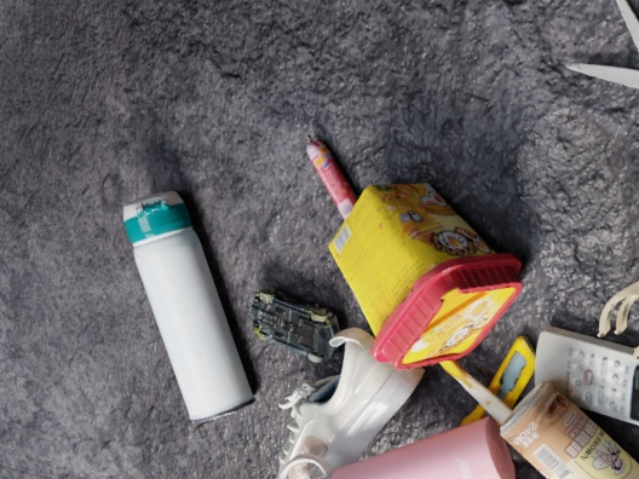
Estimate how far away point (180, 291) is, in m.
1.05
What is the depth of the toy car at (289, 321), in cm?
103.5
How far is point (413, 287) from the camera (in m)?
0.84
